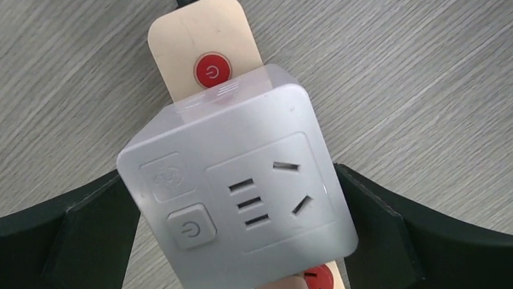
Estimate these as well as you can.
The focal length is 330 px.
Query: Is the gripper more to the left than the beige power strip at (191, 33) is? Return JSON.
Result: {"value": false}
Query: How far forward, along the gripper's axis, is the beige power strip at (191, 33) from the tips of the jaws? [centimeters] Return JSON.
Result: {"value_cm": 4.4}
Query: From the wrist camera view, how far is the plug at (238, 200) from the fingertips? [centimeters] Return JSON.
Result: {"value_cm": 5.2}
